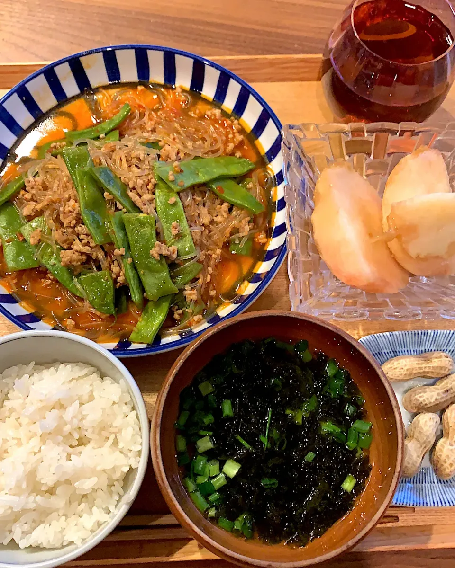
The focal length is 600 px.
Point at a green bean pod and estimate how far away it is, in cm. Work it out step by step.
Pixel: (201, 170)
Edges: (157, 175), (253, 164)
Apparent size = sqrt((253 - 157)^2 + (175 - 164)^2) = 97 px
Actual size: about 5.6 cm
Distance = focal length * actual size / apparent size = 600 * 5.6 / 97 = 34.6 cm
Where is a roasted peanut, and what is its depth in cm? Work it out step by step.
Pixel: (419, 442)
Edges: (405, 476), (430, 412)
Apparent size = sqrt((430 - 405)^2 + (476 - 412)^2) = 69 px
Actual size: about 3.7 cm
Distance = focal length * actual size / apparent size = 600 * 3.7 / 69 = 32.2 cm
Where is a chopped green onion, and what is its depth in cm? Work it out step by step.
Pixel: (267, 428)
Edges: (264, 449), (270, 408)
Apparent size = sqrt((270 - 264)^2 + (449 - 408)^2) = 41 px
Actual size: about 2.0 cm
Distance = focal length * actual size / apparent size = 600 * 2.0 / 41 = 29.3 cm
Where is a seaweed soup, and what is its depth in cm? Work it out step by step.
Pixel: (272, 442)
Edges: (243, 341), (304, 544)
Apparent size = sqrt((304 - 243)^2 + (544 - 341)^2) = 212 px
Actual size: about 10.1 cm
Distance = focal length * actual size / apparent size = 600 * 10.1 / 212 = 28.6 cm
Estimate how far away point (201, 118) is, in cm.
37.6
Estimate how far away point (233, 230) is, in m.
0.354
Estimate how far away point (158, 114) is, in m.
0.373
